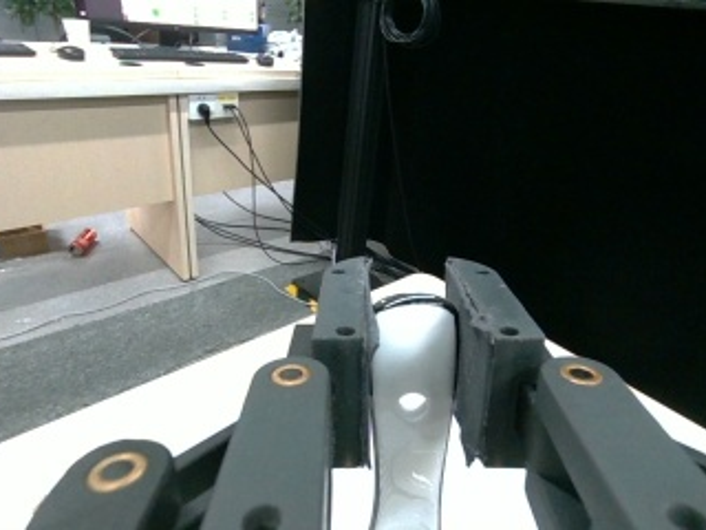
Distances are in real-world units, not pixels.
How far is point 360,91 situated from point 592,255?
0.807 meters

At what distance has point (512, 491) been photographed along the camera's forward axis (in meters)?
0.365

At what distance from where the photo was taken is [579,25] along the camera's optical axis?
1021 mm

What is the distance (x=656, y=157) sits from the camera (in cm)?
97.4

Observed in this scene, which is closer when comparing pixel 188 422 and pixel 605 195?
pixel 188 422

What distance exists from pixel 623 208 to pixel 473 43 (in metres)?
0.560

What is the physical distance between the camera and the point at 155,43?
5.858 ft

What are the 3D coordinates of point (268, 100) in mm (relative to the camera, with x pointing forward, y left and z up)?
(1682, 296, 575)

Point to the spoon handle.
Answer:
(413, 407)

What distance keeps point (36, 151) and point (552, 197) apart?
1.374 m

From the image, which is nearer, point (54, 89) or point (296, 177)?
point (54, 89)

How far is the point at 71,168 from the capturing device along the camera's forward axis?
1.401 m

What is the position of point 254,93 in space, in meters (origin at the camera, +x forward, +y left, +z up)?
(1.637, 0.333, 0.582)

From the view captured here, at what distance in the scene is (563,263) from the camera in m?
1.195

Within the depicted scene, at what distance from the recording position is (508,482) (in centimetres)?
37.3

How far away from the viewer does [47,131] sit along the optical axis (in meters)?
1.312

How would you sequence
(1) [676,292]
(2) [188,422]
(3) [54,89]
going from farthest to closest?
(3) [54,89], (1) [676,292], (2) [188,422]

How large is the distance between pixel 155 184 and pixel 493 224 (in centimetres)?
109.1
